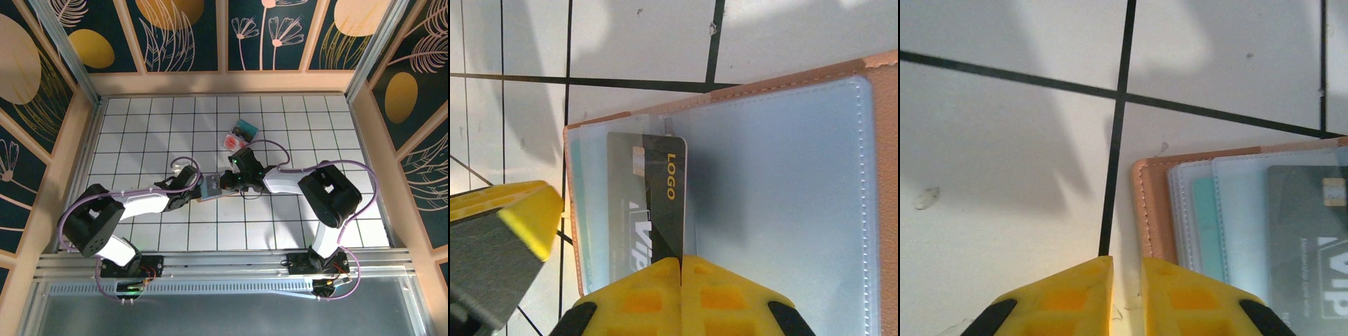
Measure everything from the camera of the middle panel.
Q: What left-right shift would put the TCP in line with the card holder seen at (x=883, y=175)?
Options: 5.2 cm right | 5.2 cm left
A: 5.2 cm right
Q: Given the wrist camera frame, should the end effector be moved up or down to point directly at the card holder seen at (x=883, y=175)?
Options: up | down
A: up
